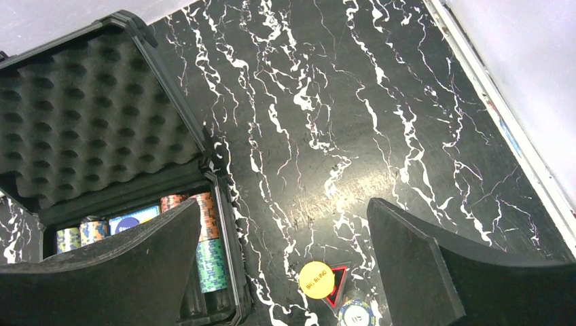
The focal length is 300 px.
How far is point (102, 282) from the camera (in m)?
0.069
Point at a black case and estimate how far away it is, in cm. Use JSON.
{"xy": [62, 186], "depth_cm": 46.0}
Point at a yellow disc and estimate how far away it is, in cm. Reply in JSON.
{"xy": [316, 274], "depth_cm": 40.0}
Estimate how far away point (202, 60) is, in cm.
54.1
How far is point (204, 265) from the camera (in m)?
0.406
